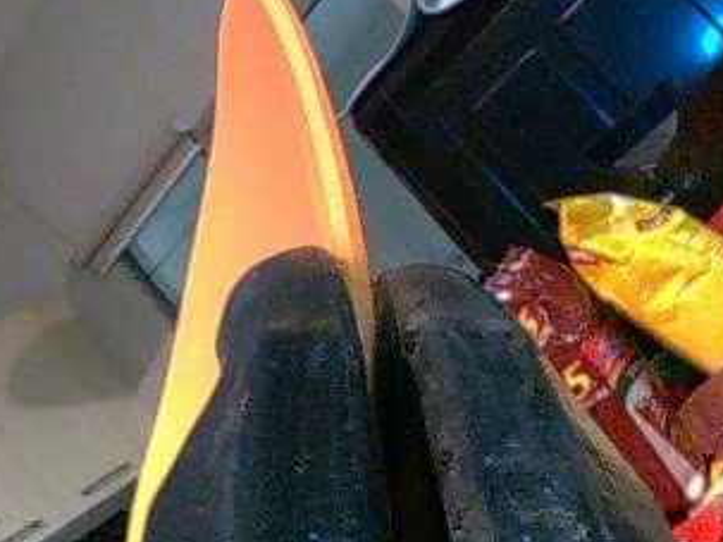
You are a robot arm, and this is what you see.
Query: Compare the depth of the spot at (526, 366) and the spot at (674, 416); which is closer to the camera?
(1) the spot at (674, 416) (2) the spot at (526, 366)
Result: (2) the spot at (526, 366)
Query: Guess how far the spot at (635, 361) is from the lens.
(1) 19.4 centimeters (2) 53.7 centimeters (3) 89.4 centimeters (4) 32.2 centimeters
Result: (2) 53.7 centimeters
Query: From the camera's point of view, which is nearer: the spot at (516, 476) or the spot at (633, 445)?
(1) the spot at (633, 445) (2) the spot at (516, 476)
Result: (2) the spot at (516, 476)
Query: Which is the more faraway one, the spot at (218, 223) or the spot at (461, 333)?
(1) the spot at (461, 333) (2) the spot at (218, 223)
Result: (2) the spot at (218, 223)
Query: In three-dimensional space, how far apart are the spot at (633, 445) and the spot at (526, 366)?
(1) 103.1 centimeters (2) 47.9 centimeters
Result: (2) 47.9 centimeters
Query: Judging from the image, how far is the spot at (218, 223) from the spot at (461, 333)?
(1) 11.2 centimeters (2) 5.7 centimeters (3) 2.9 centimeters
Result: (1) 11.2 centimeters
